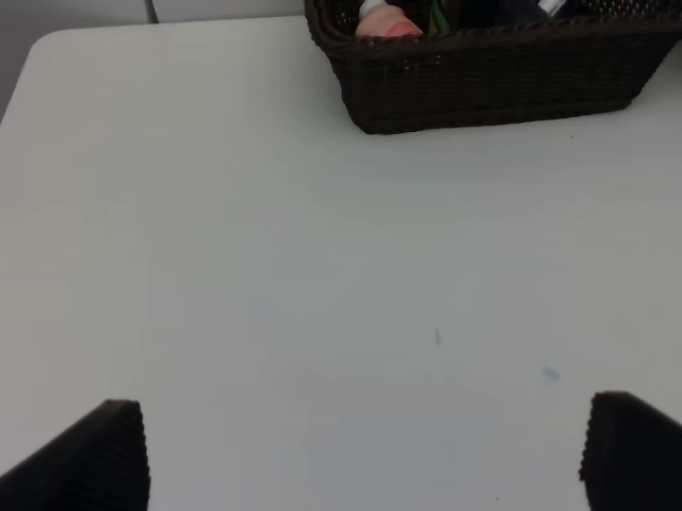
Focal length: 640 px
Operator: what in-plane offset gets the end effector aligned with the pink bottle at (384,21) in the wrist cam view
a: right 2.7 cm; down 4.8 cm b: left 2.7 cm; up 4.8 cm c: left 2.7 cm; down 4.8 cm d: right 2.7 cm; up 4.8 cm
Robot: d
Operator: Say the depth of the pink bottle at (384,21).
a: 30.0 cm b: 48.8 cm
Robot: b
